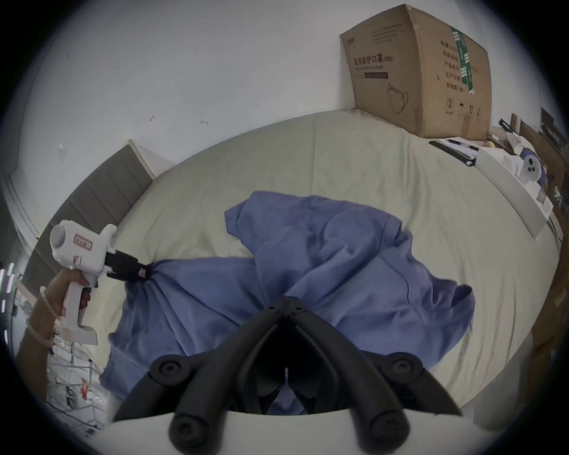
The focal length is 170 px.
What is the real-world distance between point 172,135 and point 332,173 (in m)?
1.10

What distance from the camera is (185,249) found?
11.89 inches

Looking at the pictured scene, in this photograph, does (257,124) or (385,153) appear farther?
(257,124)

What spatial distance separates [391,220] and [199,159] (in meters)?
0.93

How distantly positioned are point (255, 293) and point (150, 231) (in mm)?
442

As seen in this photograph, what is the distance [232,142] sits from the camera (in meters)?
0.79

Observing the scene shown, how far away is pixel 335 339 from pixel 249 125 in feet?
3.54

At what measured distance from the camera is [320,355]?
5.5 centimetres

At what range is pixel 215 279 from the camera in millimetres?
217

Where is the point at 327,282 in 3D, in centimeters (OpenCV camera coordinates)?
(4.7, 5.8, 17.1)

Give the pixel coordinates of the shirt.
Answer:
[323,261]

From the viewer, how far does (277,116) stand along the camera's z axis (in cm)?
85.4

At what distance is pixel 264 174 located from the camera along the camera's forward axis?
0.41m

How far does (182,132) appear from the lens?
0.85 meters

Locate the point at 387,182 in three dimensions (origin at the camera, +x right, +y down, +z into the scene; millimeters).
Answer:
(198, -88, 278)

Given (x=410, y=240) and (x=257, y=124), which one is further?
(x=257, y=124)

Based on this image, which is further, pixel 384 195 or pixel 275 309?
pixel 384 195

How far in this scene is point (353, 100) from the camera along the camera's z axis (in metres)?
0.78
